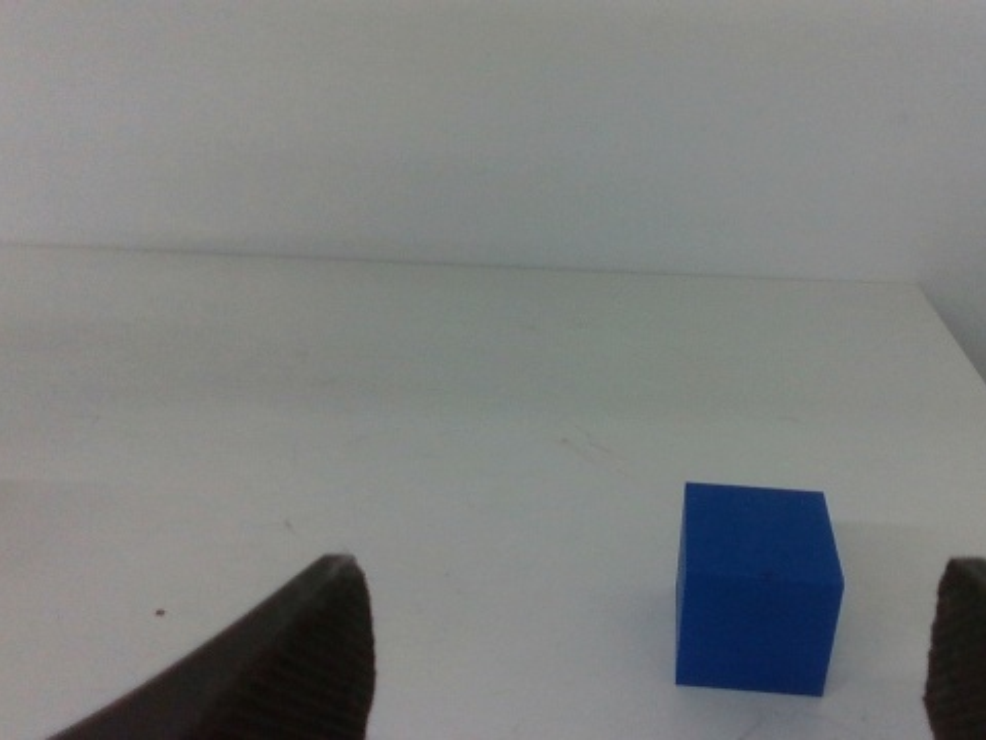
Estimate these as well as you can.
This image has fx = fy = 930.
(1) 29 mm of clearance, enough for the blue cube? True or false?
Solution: False
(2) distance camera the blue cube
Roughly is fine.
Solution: About 286 mm
